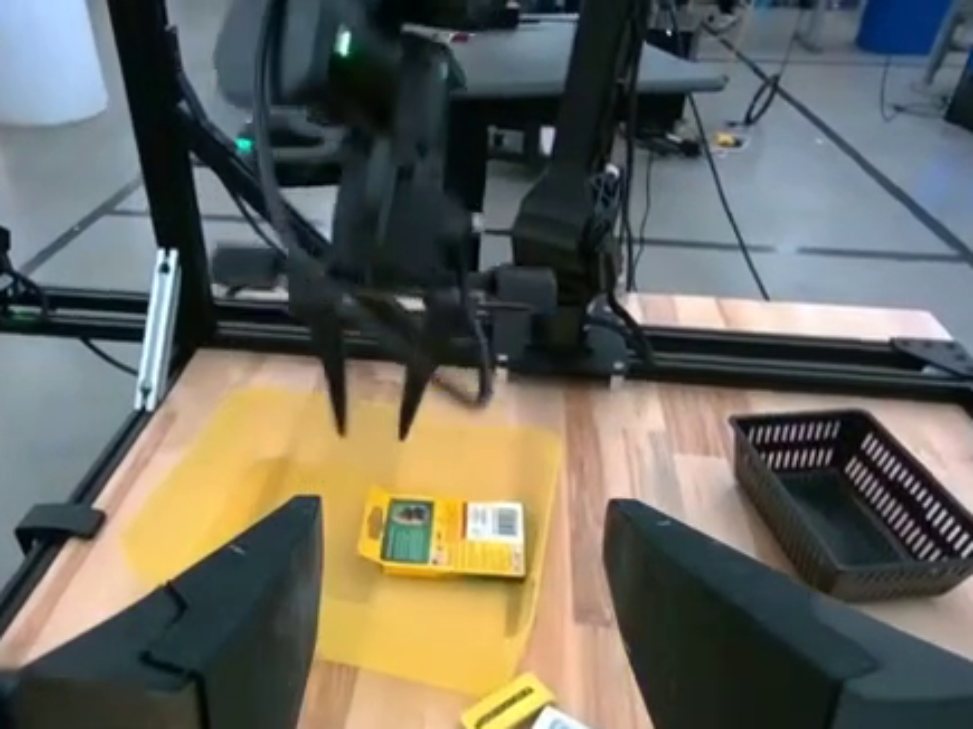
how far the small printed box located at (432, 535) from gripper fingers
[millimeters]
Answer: about 415 mm
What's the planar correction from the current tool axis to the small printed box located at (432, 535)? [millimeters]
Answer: right: 14 mm; down: 214 mm
